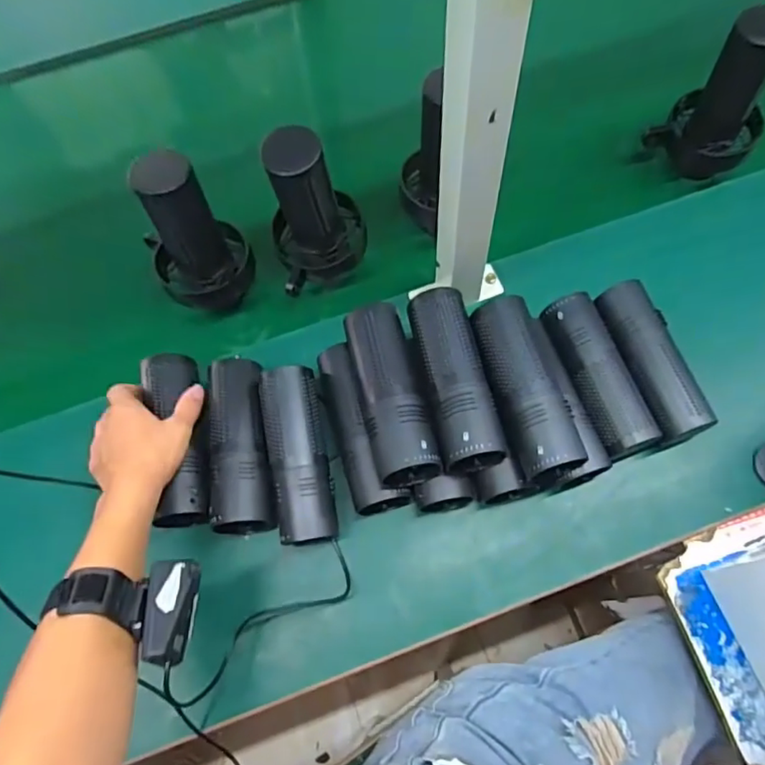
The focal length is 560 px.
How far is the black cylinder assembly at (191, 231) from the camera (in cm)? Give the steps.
Endpoints: (134, 160), (237, 308)
True span ≈ 17.4 cm
Span in pixels = √((237 - 134)² + (308 - 160)²) = 180 px
Distance = focal length × true span / span in pixels = 560 × 17.4 / 180 = 54.1 cm
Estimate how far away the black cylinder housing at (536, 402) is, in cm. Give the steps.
Endpoints: (487, 301), (559, 476)
True span ≈ 17.1 cm
Span in pixels = √((559 - 487)² + (476 - 301)²) = 189 px
Distance = focal length × true span / span in pixels = 560 × 17.1 / 189 = 50.7 cm
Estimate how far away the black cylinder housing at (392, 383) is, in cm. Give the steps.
Endpoints: (368, 306), (412, 486)
True span ≈ 16.7 cm
Span in pixels = √((412 - 368)² + (486 - 306)²) = 185 px
Distance = focal length × true span / span in pixels = 560 × 16.7 / 185 = 50.6 cm
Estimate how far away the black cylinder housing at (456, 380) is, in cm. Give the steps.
Endpoints: (426, 291), (479, 469)
True span ≈ 17.1 cm
Span in pixels = √((479 - 426)² + (469 - 291)²) = 186 px
Distance = focal length × true span / span in pixels = 560 × 17.1 / 186 = 51.5 cm
